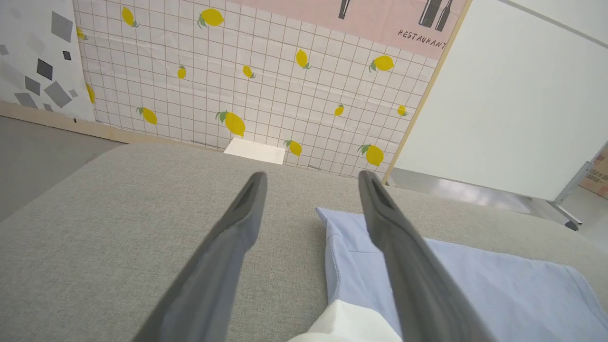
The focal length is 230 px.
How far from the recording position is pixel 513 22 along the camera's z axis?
0.882 m

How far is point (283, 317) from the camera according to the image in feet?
0.720

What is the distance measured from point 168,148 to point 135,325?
0.316m

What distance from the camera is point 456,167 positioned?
122.5cm

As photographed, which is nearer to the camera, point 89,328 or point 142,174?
point 89,328

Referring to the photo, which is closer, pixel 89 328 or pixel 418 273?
pixel 418 273

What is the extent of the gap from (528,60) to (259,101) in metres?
1.162

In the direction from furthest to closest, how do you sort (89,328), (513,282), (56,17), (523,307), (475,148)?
(475,148)
(56,17)
(513,282)
(523,307)
(89,328)

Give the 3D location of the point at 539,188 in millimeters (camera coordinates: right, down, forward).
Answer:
(1381, 154, 1287)

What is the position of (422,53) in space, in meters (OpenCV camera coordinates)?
(0.416, -0.378, 0.791)

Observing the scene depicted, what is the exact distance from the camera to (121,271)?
0.734ft

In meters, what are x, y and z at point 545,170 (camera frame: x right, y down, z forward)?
(1.344, 0.044, 1.222)

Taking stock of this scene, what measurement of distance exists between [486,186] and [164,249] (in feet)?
5.195

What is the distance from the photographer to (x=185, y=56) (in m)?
0.806

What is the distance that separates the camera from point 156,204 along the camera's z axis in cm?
30.5

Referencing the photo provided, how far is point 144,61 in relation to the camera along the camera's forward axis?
2.676 feet

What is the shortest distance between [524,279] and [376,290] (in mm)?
254

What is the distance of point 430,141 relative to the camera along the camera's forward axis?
1150 mm

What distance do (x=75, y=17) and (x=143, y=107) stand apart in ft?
1.149

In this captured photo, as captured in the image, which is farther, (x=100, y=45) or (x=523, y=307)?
(x=100, y=45)

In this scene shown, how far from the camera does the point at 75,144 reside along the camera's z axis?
937mm

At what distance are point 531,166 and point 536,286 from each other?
1284 millimetres

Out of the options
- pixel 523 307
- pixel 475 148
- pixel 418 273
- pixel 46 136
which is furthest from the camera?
pixel 475 148
